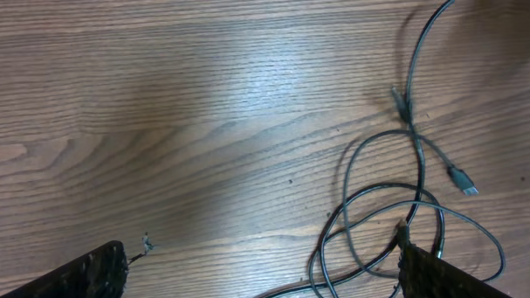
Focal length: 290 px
Question: How far does the camera sit from the plug near x=461, y=179? (Unit: mm) Roughly is fine. Tell me briefly.
Answer: Maybe 314 mm.

Question: Which way must you shift to be aligned with the plug near x=461, y=179: left or right? Answer in a sentence.
Answer: It's right for the plug near x=461, y=179.

